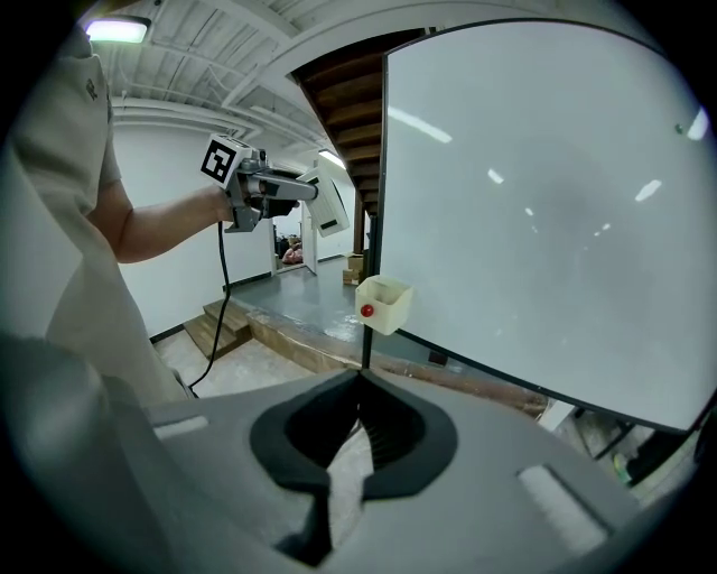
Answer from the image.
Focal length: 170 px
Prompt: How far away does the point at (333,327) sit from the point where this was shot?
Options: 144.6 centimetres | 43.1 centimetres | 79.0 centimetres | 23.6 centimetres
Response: 144.6 centimetres

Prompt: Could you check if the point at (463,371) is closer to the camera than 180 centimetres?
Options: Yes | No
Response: Yes

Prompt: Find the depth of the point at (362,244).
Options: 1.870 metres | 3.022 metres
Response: 3.022 metres

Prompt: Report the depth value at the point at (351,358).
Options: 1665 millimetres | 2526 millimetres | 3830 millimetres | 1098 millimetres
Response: 1098 millimetres

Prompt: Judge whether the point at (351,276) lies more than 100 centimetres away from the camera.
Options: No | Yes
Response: Yes

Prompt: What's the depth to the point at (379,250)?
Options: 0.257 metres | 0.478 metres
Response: 0.478 metres

